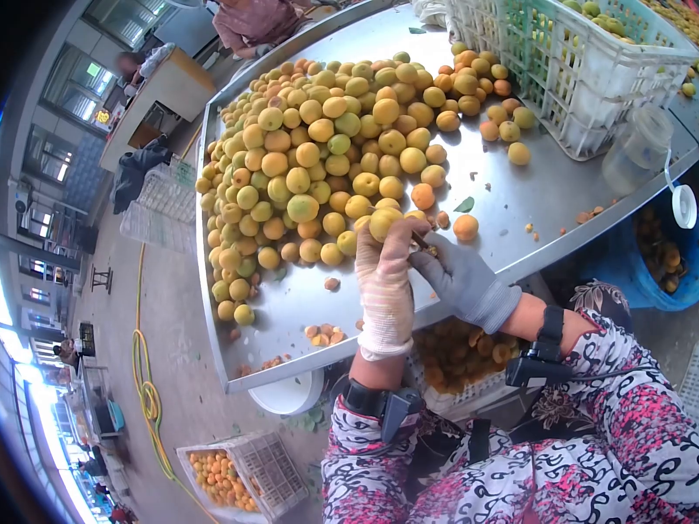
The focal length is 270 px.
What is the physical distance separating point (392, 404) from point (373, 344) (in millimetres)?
69

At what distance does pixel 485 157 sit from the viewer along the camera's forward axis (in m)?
0.405

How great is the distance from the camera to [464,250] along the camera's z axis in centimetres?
25.0

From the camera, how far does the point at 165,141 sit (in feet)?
6.754

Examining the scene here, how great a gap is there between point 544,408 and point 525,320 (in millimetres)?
197

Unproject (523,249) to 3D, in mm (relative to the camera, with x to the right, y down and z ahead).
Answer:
(265, -19, 348)

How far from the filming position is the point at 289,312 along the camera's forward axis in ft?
1.645

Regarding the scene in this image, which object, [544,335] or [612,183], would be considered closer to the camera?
[544,335]

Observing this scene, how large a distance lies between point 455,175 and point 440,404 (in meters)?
0.496

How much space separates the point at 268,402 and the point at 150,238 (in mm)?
895

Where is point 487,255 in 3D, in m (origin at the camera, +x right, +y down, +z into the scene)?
(0.210, -0.010, 0.371)

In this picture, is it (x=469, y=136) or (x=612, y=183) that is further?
(x=469, y=136)

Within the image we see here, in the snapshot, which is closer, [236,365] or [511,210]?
[511,210]

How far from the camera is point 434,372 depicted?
1.930 ft

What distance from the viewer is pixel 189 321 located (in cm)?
122.8

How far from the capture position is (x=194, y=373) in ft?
3.744

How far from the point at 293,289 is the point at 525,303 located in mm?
404

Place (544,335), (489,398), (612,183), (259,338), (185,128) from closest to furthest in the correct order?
(544,335)
(612,183)
(489,398)
(259,338)
(185,128)

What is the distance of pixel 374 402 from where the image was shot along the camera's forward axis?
27.0 centimetres

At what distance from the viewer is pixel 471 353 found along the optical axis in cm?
56.7

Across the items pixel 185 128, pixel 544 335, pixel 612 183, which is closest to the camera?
pixel 544 335

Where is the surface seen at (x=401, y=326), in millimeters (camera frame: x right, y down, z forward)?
(52, 66, 262)

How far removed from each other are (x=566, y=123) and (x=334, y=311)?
53.2 cm
